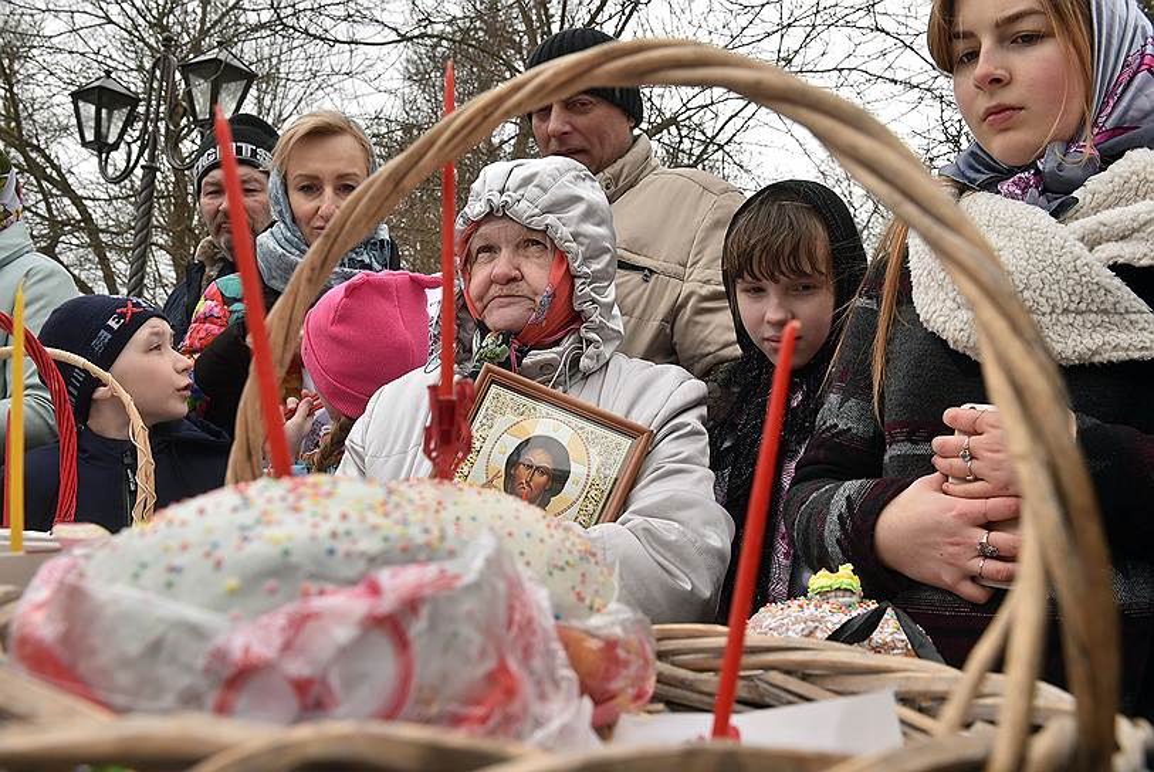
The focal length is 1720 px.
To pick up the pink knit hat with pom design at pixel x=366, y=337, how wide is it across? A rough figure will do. 0.2 meters
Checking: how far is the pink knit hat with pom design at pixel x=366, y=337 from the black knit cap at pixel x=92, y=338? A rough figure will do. 0.4 meters
